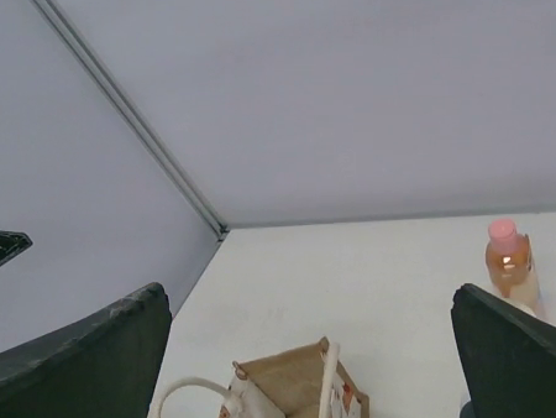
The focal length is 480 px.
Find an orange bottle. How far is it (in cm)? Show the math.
Pixel: (509, 257)
Opposite edges: (489, 274), (534, 264)
Span in the image = √((534 − 489)² + (274 − 264)²) = 46 px
True span ≈ 5.0 cm
Depth = focal length × true span ÷ span in the image = 480 × 5.0 ÷ 46 = 52.2 cm
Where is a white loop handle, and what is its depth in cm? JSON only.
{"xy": [230, 397], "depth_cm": 59.9}
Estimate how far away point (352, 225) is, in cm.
98.4
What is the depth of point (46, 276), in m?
0.886
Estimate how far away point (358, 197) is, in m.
0.977
